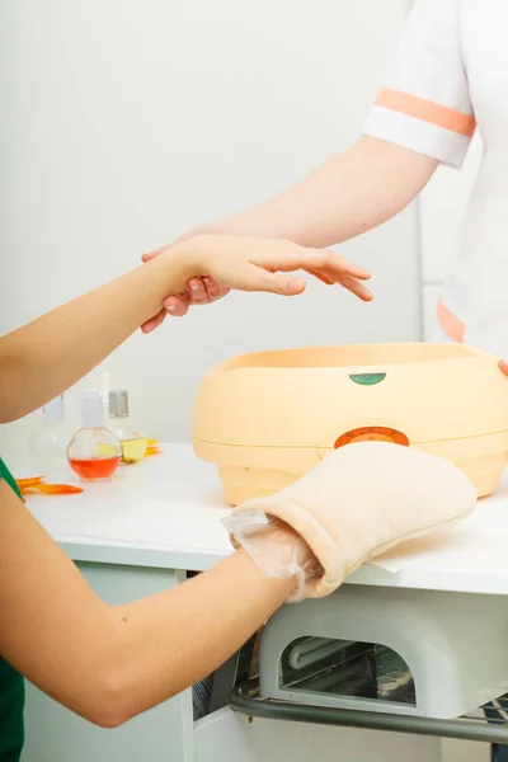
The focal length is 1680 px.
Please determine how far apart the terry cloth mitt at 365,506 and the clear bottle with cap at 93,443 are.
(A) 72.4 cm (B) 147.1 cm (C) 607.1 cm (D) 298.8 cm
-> A
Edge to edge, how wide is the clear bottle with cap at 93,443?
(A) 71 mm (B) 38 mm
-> A
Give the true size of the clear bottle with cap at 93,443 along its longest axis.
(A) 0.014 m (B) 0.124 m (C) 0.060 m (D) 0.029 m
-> B
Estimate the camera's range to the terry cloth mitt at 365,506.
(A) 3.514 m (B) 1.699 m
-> B
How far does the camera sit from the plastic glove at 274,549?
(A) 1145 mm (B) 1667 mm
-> B
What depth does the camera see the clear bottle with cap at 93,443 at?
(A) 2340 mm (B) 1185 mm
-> A
